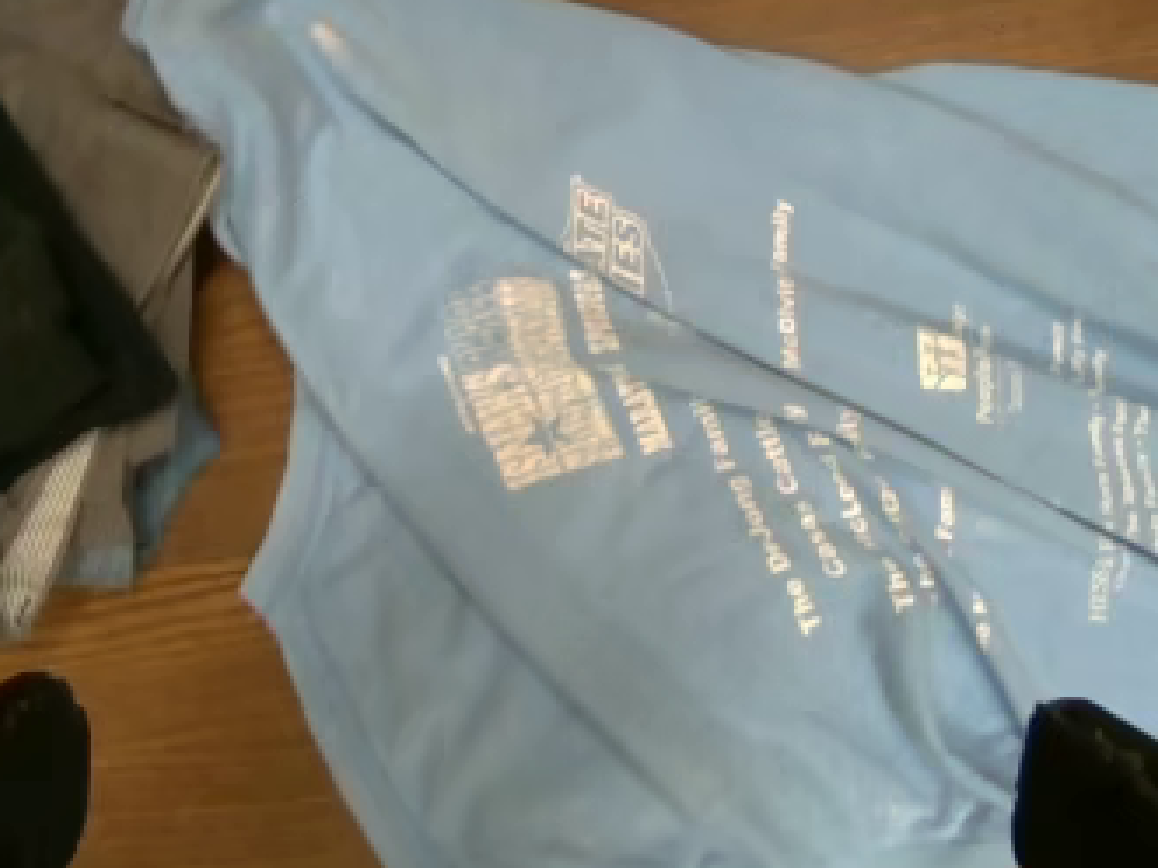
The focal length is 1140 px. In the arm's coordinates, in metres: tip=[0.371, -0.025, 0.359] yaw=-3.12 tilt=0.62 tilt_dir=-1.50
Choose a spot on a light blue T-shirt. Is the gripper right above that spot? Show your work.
Light blue T-shirt: pixel (918, 400)
Spot straight below the gripper: (587, 570)
Offset right in the picture ≈ 0.134 m
Offset up in the picture ≈ 0.068 m
Picture right, in the arm's axes = (cos(yaw), sin(yaw)) = (cos(-3.12), sin(-3.12)) = (-1.000, -0.022)
Picture up, in the arm's axes = (-sin(yaw), cos(yaw)) = (0.022, -1.000)
Move = offset right × picture right + offset up × picture up = 0.134 × (-1.000, -0.022) + 0.068 × (0.022, -1.000) = (-0.133, -0.071) m
Target = tip + move = (0.371, -0.025) + (-0.133, -0.071) = (0.238, -0.096) m
Distance to move = √((-0.133)² + (-0.071)²) = 0.151 m
Lined up (within 0.02 m)? 0.151 ≥ 0.02, so no
